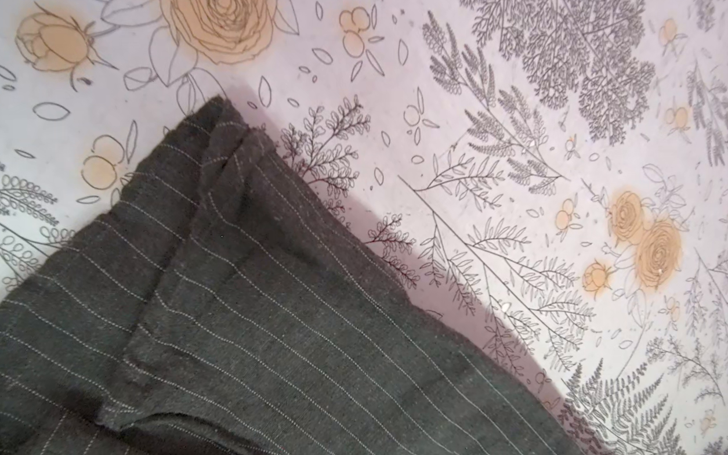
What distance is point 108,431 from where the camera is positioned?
12.2 centimetres

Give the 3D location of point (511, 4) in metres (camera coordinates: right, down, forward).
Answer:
(0.068, -0.095, 0.198)

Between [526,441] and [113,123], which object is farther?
[526,441]

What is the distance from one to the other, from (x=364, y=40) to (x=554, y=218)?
13.3 centimetres

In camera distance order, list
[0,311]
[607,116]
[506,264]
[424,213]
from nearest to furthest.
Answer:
[0,311] < [424,213] < [506,264] < [607,116]

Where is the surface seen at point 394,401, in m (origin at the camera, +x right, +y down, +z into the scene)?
(0.013, 0.071, 0.161)

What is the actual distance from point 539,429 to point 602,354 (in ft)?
0.307

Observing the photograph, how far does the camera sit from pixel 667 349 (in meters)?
0.271

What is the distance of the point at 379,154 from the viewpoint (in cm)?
17.5

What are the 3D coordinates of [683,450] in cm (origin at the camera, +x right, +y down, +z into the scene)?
(24.5, 16.0, 29.0)

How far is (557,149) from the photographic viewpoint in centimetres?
21.6

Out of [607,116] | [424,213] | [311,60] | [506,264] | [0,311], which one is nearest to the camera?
[0,311]

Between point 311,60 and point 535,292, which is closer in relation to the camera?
point 311,60

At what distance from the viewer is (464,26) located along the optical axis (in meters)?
0.188

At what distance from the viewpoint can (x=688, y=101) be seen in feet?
0.838

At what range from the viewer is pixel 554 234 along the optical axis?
0.721 ft

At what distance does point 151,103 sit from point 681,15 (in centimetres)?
28.4

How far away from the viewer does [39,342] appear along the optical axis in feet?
0.391

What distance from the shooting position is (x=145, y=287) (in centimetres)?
12.6

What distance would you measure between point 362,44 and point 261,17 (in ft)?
0.134

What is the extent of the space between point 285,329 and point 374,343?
3.6cm

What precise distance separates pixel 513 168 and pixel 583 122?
51 millimetres
